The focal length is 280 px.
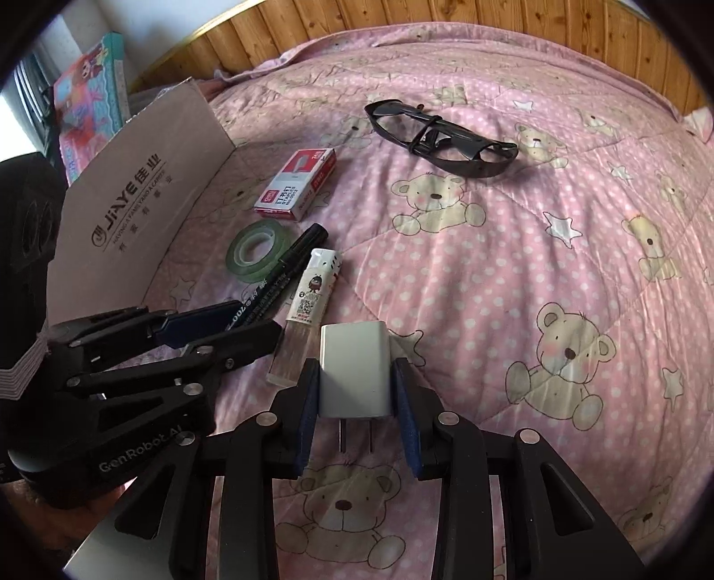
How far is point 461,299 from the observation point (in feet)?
0.433

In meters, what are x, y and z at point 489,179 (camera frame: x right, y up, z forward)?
(0.096, 0.082, 0.165)

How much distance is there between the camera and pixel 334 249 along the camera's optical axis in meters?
0.168

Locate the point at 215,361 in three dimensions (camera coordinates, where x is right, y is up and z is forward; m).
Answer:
(-0.054, -0.026, 0.097)

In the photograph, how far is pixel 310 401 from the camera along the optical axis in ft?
0.306

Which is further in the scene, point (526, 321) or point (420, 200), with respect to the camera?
point (420, 200)

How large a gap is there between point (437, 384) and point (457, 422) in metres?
0.043

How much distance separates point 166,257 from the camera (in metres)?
0.224

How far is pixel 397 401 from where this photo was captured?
0.338 ft

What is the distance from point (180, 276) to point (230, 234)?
5.8cm

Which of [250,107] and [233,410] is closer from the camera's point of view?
[233,410]

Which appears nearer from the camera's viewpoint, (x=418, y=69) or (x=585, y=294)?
(x=585, y=294)

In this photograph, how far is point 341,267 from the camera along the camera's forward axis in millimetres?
160

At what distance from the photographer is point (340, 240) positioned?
17.0 centimetres

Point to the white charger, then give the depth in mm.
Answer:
(354, 370), 111 mm

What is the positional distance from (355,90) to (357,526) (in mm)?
424

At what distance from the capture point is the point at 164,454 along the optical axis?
5.5cm

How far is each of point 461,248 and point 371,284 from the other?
5.5 cm
